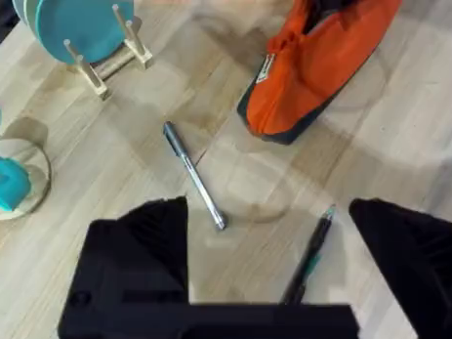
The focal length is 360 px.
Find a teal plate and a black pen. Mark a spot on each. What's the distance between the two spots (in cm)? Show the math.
Teal plate: at (79, 21), depth ≈ 39.2 cm
Black pen: at (294, 294), depth ≈ 36.8 cm
Difference across the image ≈ 37.3 cm
Depth difference = 39.2 - 36.8 = 2.4 cm
Straight-line distance = √(difference across the image² + depth difference²) = √(37.3² + 2.4²) = 37.4 cm
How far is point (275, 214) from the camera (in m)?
0.393
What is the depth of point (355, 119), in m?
0.409
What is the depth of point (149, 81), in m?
0.444
